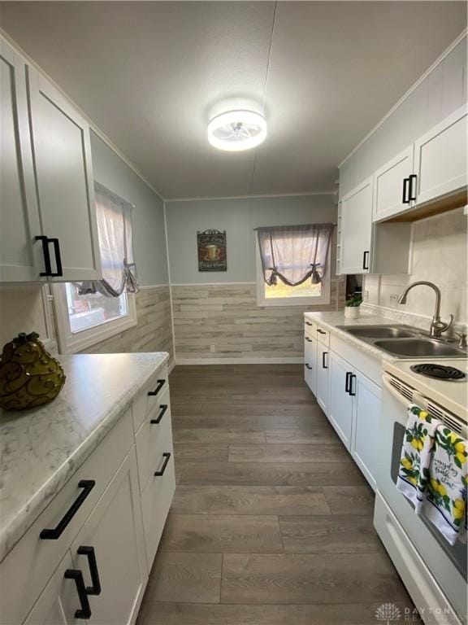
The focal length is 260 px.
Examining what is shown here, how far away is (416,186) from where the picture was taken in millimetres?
1573

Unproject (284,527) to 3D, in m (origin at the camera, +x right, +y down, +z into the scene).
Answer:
(0.28, 1.20, 1.43)

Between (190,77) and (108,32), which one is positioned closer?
(108,32)

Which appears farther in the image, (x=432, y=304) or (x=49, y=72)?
(x=432, y=304)

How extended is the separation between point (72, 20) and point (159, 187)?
2178 millimetres

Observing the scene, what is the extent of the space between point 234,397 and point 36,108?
2739 millimetres

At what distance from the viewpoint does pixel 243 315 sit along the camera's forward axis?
13.0 ft

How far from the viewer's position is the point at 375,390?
148 centimetres

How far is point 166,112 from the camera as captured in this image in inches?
73.7

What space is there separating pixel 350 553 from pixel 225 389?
6.60 feet

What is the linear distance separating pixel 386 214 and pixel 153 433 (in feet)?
6.90

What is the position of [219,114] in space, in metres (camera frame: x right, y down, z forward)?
(-0.10, -1.41, 1.83)

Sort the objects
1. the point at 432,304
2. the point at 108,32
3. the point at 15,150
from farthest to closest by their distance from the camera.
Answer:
the point at 432,304 → the point at 108,32 → the point at 15,150

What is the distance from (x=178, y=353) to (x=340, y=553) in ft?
10.5

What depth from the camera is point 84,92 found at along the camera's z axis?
5.43 feet

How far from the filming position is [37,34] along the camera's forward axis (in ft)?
4.22

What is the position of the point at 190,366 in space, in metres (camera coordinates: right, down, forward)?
(-0.68, 0.84, 4.01)

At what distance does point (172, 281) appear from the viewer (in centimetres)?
398

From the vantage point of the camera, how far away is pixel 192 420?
251 centimetres

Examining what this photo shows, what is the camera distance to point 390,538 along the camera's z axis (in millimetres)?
1212

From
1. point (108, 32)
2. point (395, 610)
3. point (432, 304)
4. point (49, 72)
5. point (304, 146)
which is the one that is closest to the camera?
point (395, 610)

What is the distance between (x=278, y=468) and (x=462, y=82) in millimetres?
2548
